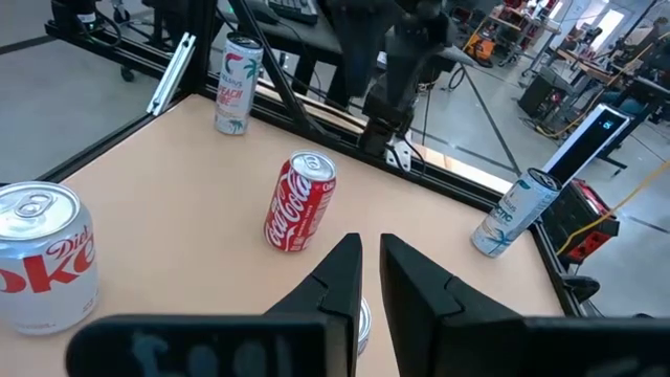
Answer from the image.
Operator: does moving the white can seen at <47, 247> to the red cola can seen at <306, 182> mean bringing it closer to the camera or farther from the camera?
Robot: farther
Operator: In the frame, are the jaws right or left of the white can seen at <47, 247>?
Robot: right
Operator: The white can seen at <47, 247> is the goal: which vertical direction on screen gets the red cola can seen at <306, 182> there?
Robot: down
